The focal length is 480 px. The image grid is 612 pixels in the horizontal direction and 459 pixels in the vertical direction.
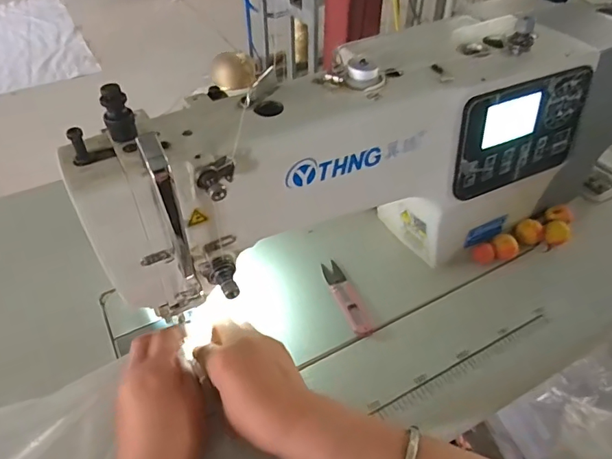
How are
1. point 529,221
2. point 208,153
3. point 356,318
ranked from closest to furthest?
1. point 208,153
2. point 356,318
3. point 529,221

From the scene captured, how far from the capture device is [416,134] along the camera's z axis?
15.24 inches

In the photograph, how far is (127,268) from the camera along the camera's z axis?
13.52 inches

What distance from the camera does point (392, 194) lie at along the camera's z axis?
41.1cm

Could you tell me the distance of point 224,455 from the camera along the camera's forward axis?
0.395m

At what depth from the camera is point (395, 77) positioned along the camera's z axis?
39.3cm

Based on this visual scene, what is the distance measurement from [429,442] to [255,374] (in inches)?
5.37

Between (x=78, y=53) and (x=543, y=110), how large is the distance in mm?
2401

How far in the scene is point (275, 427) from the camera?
364 millimetres

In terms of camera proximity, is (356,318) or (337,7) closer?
(356,318)

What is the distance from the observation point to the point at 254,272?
0.542 m

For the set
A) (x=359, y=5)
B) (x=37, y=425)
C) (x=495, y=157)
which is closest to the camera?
(x=37, y=425)

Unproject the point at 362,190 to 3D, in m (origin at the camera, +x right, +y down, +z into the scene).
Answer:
(0.047, -0.032, 0.396)

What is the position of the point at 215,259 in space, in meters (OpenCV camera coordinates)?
(-0.070, 0.023, 0.376)

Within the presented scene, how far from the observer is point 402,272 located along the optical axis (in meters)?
0.531

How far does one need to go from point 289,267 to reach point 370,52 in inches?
9.59

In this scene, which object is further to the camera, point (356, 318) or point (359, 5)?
point (359, 5)

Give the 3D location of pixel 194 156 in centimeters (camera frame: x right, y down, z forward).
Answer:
(-7.4, -4.9, 31.9)

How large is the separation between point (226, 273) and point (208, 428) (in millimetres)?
135

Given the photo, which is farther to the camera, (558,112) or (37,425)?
(558,112)

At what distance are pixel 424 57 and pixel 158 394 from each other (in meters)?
0.352

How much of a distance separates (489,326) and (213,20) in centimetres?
256.2

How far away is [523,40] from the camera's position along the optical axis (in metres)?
0.408
